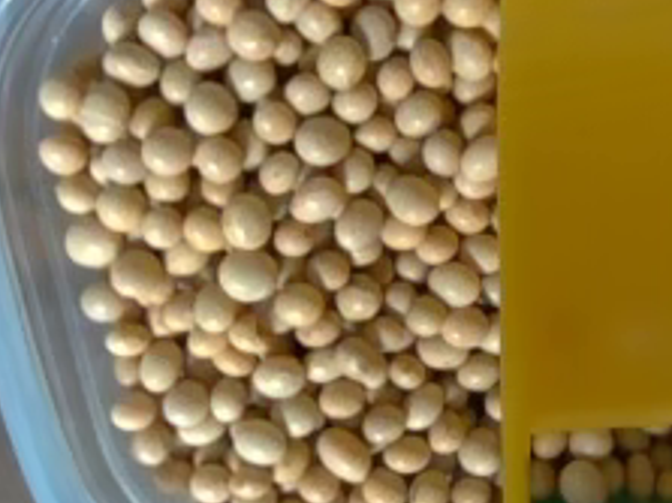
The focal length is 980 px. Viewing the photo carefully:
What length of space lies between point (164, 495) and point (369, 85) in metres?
0.071

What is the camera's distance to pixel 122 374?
15.3cm

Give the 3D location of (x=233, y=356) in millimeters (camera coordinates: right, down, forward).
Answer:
(-15, 16, 150)

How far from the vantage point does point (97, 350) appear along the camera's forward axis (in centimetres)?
15.2

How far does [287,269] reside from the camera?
14.8 centimetres

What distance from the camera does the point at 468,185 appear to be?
0.141 meters

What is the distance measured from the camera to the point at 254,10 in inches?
5.36

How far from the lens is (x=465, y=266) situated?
146 mm

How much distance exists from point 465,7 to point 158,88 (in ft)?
0.143

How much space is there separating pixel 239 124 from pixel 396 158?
0.073 feet

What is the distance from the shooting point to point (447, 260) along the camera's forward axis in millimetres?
146

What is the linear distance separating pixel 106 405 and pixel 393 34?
0.228ft

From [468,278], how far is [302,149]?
0.101 ft

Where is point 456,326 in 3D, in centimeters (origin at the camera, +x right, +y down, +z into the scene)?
(1.9, 1.1, 14.7)

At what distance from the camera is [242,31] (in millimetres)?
135

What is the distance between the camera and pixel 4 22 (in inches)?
5.19

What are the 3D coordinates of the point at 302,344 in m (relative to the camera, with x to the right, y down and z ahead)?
(-0.004, 0.014, 0.152)
